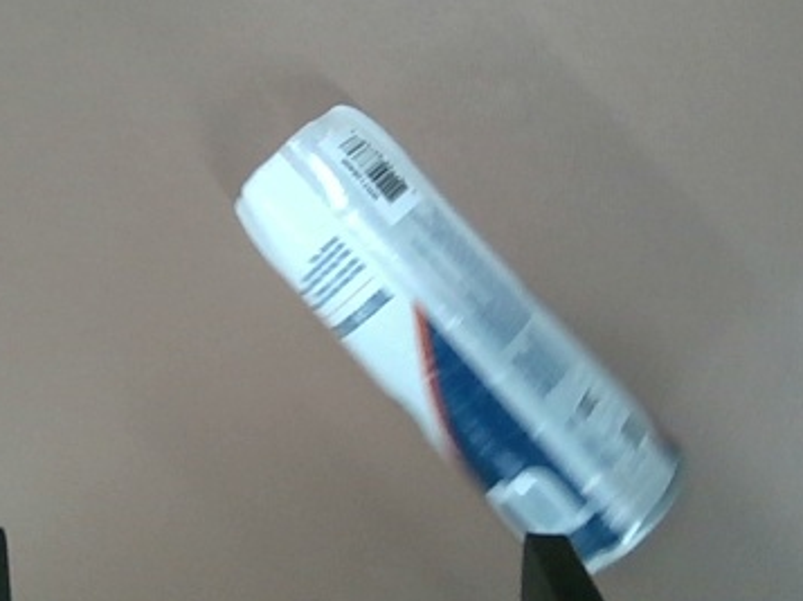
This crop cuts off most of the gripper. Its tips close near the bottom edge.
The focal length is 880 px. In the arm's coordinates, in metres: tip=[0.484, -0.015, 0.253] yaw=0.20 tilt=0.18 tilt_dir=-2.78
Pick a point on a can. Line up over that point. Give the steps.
Can: at (509, 399)
Where the gripper would land: (379, 350)
Gap right in the image ~ 0.052 m
Gap up in the image ~ -0.018 m
Image right, in the arm's axes = (cos(yaw), sin(yaw)) = (cos(0.20), sin(0.20)) = (0.980, 0.199)
Image up, in the arm's axes = (-sin(yaw), cos(yaw)) = (-0.199, 0.980)
Move = gap right * image right + gap up * image up = 0.052 * (0.980, 0.199) + (-0.018) * (-0.199, 0.980) = (0.055, -0.007) m
Goal = tip + move = (0.484, -0.015) + (0.055, -0.007) = (0.539, -0.022) m
Length of the move = sqrt(0.055**2 + (-0.007)**2) = 0.055 m
Lined up before moving (within 0.02 m)? 0.055 >= 0.02, so no
